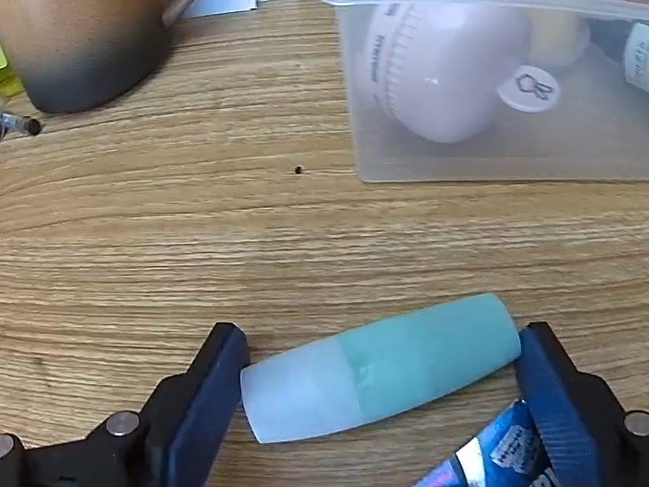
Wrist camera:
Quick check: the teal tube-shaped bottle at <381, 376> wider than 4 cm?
No
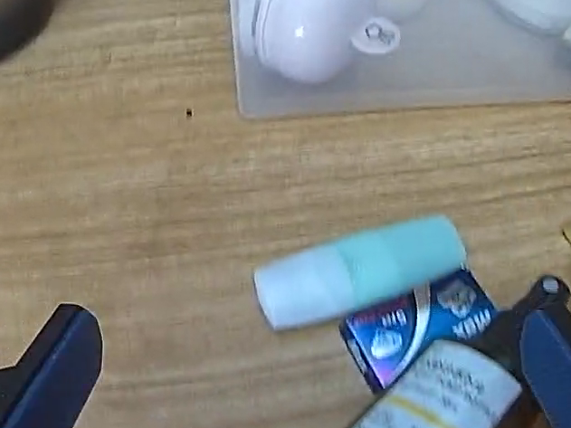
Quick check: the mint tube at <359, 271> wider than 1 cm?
Yes
